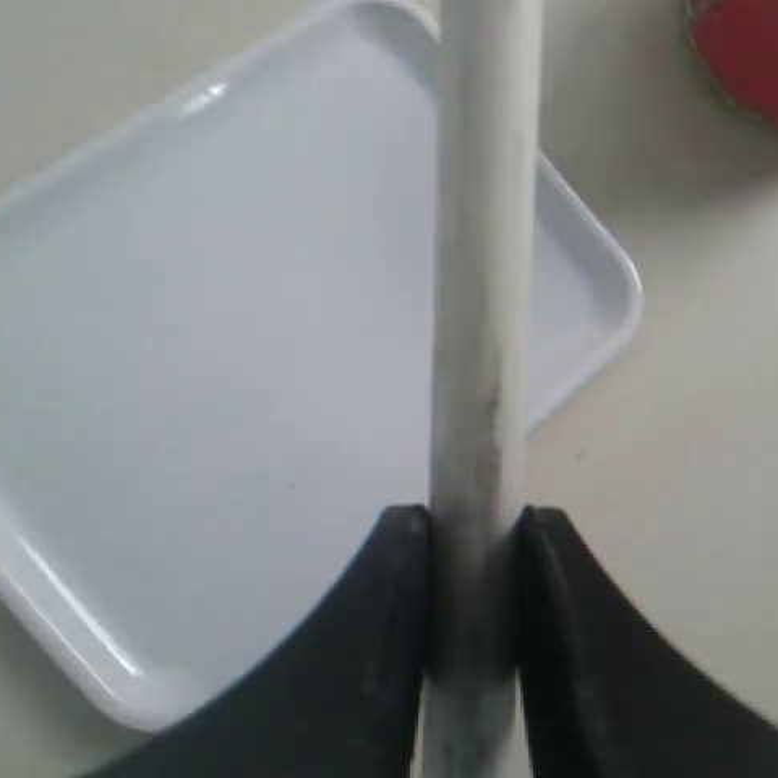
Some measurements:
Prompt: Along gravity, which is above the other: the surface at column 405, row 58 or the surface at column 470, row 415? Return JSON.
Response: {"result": "surface at column 470, row 415"}

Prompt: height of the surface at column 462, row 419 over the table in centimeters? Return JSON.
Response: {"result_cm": 21.2}

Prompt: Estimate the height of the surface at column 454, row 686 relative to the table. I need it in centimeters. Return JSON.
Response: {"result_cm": 20.6}

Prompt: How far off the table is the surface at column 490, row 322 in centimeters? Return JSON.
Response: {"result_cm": 21.6}

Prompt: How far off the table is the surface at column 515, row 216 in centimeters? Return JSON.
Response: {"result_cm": 21.8}

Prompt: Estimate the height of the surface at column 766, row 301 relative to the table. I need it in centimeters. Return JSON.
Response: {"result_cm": 0.0}

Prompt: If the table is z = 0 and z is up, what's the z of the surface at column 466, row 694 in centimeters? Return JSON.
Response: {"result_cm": 20.7}

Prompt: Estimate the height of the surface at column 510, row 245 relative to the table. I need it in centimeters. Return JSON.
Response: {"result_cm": 21.8}

